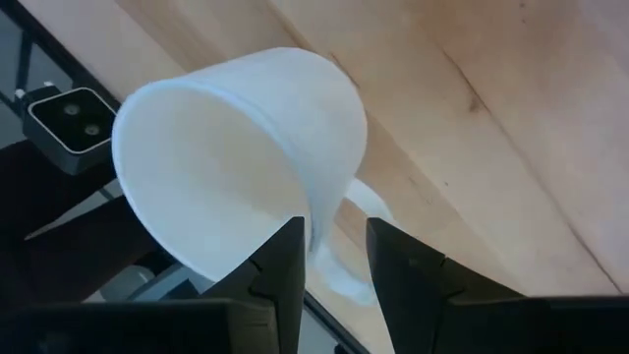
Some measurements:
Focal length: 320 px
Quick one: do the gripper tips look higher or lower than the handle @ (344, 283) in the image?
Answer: higher
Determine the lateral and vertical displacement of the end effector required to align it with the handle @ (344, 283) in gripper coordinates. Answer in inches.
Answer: right: 0.1 in, down: 1.2 in
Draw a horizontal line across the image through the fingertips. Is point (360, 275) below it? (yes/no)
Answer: yes
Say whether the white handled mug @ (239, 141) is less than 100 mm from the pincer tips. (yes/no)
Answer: yes
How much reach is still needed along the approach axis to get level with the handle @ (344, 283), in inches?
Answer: 0.4 in
